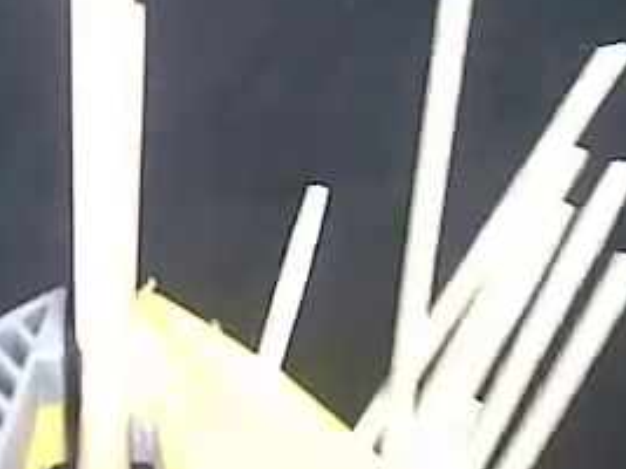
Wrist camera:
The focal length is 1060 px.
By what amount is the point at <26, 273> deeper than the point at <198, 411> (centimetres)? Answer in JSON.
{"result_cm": 14.8}

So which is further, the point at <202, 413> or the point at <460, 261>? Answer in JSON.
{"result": "point at <460, 261>"}

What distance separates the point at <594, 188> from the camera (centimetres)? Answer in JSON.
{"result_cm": 30.7}

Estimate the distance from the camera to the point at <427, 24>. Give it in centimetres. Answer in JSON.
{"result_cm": 28.9}

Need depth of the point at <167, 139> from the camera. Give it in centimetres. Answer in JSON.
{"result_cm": 27.1}

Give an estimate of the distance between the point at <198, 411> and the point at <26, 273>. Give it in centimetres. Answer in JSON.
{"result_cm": 16.0}

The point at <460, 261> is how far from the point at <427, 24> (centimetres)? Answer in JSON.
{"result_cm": 6.4}

